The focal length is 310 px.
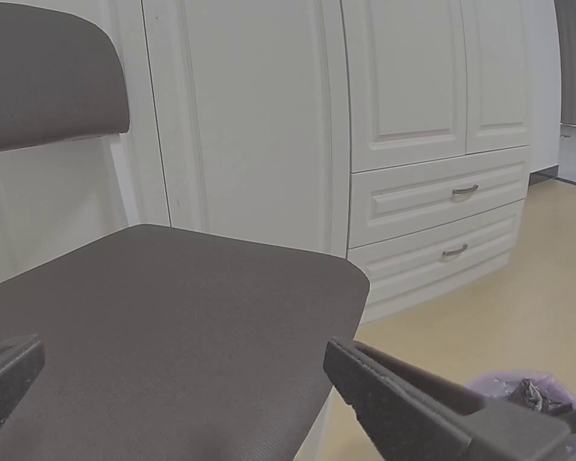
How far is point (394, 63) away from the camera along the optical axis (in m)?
0.659

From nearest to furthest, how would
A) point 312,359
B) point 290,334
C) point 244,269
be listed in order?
1. point 312,359
2. point 290,334
3. point 244,269

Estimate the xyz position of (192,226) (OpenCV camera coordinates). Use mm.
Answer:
(-188, -7, 602)

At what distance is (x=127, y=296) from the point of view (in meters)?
0.280

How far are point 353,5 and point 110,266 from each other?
673 mm

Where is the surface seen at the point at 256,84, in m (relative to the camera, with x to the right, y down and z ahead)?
(-0.048, -0.273, 0.551)

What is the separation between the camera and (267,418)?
0.595 feet

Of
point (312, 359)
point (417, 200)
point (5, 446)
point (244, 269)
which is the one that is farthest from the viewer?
point (417, 200)

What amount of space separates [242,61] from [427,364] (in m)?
0.816

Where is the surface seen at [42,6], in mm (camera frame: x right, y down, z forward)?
(-395, -389, 333)

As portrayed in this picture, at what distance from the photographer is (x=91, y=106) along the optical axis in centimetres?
36.5

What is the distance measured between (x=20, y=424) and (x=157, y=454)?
0.312 ft

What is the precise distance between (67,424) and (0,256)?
0.536 m

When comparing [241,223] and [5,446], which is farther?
[241,223]

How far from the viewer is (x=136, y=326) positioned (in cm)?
24.5

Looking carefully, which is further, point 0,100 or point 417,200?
point 417,200

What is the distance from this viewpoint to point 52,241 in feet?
1.615

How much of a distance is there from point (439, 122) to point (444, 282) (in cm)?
50.6

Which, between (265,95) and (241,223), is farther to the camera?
(241,223)

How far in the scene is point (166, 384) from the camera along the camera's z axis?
19.4 cm

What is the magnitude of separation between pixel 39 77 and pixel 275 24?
43.3 centimetres

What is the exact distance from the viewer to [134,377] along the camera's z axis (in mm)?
195

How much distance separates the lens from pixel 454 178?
33.57 inches
